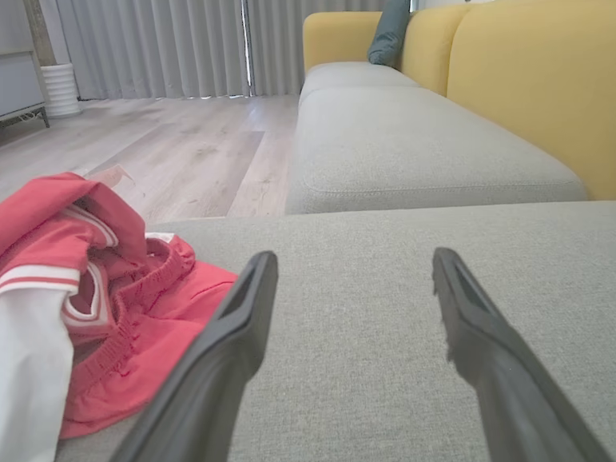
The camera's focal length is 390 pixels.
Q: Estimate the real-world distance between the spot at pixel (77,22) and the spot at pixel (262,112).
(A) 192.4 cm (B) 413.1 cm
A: A
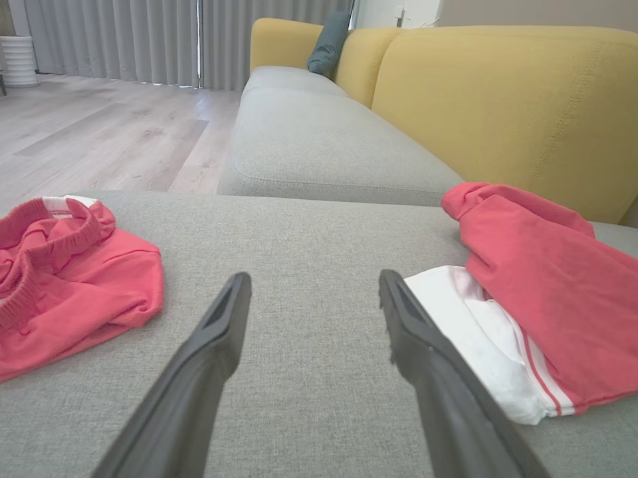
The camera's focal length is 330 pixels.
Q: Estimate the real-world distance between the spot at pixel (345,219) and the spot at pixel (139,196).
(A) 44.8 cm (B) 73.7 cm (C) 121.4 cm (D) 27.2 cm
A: D
